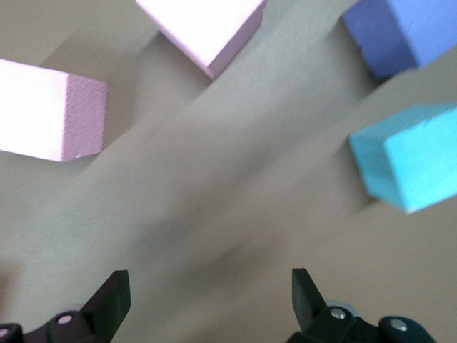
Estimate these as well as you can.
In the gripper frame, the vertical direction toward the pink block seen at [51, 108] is up.
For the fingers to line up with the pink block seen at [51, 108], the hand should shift 11.0 cm left.
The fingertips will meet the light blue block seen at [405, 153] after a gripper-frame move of 13.2 cm right, 6.9 cm up and 3.1 cm forward.
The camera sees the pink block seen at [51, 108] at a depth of 18.7 cm.
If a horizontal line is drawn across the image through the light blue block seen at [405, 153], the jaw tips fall below it.
